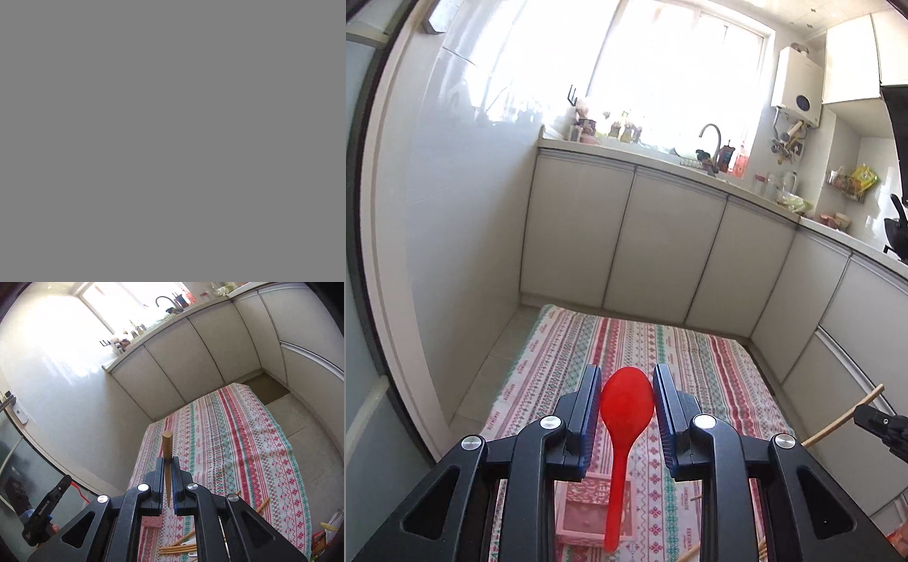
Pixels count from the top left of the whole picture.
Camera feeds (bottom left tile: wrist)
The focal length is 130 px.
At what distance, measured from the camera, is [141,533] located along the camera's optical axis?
322mm

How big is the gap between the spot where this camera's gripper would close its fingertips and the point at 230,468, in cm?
27.4

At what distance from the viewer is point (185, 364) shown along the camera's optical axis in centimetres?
96.0

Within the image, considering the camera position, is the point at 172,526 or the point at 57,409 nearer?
the point at 172,526

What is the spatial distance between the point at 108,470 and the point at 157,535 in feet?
1.715

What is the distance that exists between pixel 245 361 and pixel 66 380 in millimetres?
1335

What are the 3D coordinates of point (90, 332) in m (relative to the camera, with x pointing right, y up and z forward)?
(-0.807, 0.983, 0.925)

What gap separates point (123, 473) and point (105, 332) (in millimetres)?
1570

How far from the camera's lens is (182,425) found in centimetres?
59.8

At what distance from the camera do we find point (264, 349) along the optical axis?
2.101 feet

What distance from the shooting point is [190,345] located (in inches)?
33.62

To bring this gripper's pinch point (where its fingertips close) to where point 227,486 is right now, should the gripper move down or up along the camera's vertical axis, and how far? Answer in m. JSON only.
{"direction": "down", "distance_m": 0.118}

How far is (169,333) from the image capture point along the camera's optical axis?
0.800 meters

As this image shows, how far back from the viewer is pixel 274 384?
77.4cm

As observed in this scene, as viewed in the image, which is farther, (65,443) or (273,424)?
(65,443)

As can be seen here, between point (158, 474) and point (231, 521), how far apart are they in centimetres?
6.2

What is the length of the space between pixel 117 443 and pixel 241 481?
2.566ft

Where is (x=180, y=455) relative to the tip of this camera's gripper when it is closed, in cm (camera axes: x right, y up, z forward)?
(4.5, -6.9, 36.1)

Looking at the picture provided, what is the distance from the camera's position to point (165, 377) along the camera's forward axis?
1045 millimetres

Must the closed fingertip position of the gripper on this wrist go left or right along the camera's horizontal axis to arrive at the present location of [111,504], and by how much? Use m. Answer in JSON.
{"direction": "left", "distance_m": 0.036}

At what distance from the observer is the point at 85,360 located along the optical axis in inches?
31.74

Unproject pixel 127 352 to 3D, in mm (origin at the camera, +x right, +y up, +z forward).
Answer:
(-330, 601, 912)

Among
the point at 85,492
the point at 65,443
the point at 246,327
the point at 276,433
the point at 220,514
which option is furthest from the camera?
the point at 246,327

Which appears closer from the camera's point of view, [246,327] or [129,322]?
[246,327]

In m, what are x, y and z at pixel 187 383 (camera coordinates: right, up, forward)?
(0.168, 0.369, 1.072)

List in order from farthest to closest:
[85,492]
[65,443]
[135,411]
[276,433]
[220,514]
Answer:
[135,411]
[65,443]
[85,492]
[276,433]
[220,514]

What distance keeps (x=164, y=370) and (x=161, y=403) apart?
0.335m
